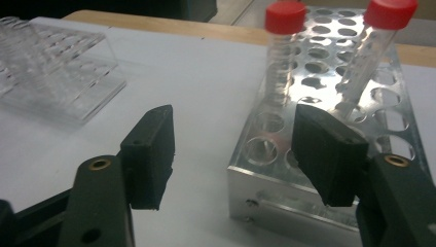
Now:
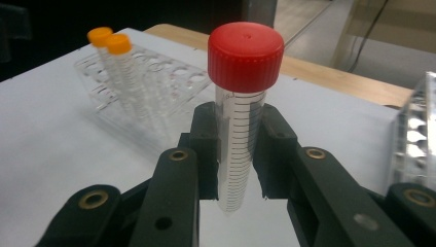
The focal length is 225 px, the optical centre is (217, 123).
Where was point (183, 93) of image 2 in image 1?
[67, 52]
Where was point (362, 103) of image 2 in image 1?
[260, 48]
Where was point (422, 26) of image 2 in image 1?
out of view
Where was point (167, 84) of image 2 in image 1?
[53, 49]
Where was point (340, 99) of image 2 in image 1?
[242, 48]
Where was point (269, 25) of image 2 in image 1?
[213, 7]
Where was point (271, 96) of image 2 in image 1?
[180, 55]
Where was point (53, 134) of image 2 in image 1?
out of view
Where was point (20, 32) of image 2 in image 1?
out of view
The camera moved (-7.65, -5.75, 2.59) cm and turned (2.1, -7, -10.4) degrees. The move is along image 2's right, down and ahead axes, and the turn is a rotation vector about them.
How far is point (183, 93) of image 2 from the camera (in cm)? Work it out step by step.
Match in image 1: (67, 52)
Lens distortion: small
Corrected for the turn = (67, 52) rotated by (-2.1, 7, 10.4) degrees = (118, 44)
Shift in x = 118 - 183 = -65 px
Pixels from centre = 118 - 217 = -99 px
Depth = (focal length × move right - pixels from centre × move ahead) / shift = (225 × (-7.65) - (-99) × 2.59) / (-65) = (-1721.25 - (-256.41)) / (-65) = -1464.84 / (-65) = 22.5 cm
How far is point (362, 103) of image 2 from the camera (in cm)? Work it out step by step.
Match in image 1: (260, 48)
Lens distortion: small
Corrected for the turn = (260, 48) rotated by (-2.1, 7, 10.4) degrees = (301, 66)
Shift in x = 301 - 362 = -61 px
Pixels from centre = 301 - 217 = 84 px
Depth = (focal length × move right - pixels from centre × move ahead) / shift = (225 × (-7.65) - 84 × 2.59) / (-61) = (-1721.25 - 217.56) / (-61) = -1938.81 / (-61) = 31.8 cm
